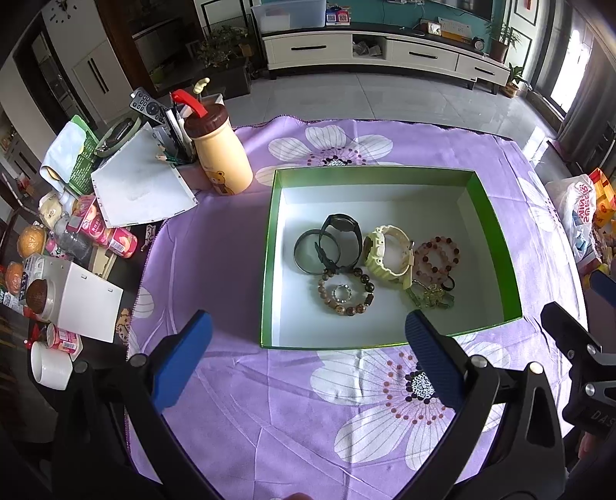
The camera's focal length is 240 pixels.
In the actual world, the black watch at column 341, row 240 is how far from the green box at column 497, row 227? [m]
0.206m
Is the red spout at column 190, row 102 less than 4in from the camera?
no
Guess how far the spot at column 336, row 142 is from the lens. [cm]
Roughly 40.3cm.
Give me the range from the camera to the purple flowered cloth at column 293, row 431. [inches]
Somewhere near 8.0in.
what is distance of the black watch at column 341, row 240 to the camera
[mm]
306mm, roughly.
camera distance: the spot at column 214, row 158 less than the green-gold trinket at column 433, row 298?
no
